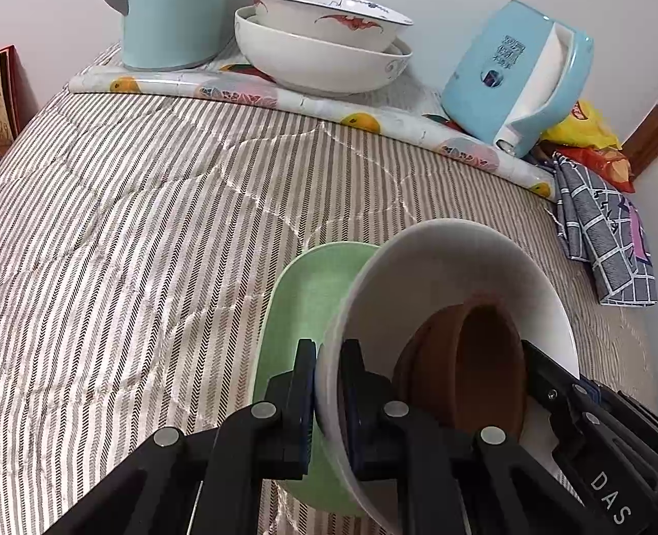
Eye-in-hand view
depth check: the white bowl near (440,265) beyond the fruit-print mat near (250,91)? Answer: no
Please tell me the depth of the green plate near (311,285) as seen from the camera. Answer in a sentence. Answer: From the viewpoint of this photo, the green plate near (311,285) is 17.1 cm away.
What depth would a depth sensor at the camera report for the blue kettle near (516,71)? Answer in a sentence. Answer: From the lens, the blue kettle near (516,71) is about 25.4 cm away.
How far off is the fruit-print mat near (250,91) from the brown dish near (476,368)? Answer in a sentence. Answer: Going straight from the brown dish near (476,368) to the fruit-print mat near (250,91) covers 27.7 cm.
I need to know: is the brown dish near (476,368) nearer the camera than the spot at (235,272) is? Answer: yes
